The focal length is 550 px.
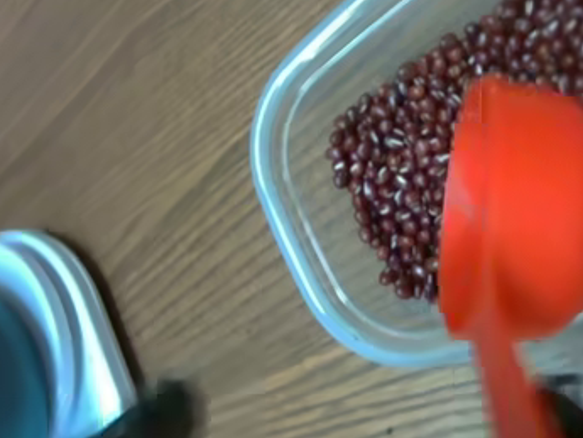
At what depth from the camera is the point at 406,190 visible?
0.210 metres

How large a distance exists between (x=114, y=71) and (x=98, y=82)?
15 mm

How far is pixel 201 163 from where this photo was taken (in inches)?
12.43

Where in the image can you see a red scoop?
[526,229]

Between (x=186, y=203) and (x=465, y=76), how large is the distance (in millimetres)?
182

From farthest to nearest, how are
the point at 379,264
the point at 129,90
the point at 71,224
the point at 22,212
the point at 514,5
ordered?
the point at 22,212, the point at 71,224, the point at 129,90, the point at 379,264, the point at 514,5

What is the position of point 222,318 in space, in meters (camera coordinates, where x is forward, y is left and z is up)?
(0.310, 0.037, -0.054)

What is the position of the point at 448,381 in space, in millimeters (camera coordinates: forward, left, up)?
(235, -69, -71)

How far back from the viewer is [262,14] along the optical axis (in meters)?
0.289

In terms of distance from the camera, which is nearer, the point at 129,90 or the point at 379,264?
the point at 379,264

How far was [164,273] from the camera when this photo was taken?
335mm

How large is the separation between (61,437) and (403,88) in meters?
0.283

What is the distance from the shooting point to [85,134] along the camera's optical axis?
374 mm

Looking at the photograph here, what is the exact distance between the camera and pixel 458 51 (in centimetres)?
19.6

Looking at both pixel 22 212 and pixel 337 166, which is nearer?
pixel 337 166

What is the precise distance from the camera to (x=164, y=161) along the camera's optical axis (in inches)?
13.10

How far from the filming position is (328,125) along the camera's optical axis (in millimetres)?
214

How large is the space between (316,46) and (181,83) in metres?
0.160
